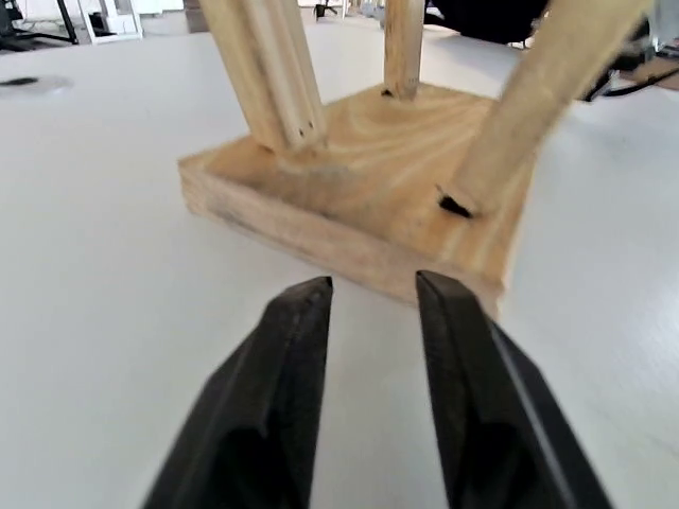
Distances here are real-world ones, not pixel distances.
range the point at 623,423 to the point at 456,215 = 99 mm
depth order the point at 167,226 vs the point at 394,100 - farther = the point at 394,100
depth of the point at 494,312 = 124 mm
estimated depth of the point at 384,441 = 95 mm
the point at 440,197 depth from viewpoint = 161 mm
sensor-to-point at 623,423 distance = 109 mm
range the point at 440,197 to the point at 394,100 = 170 mm
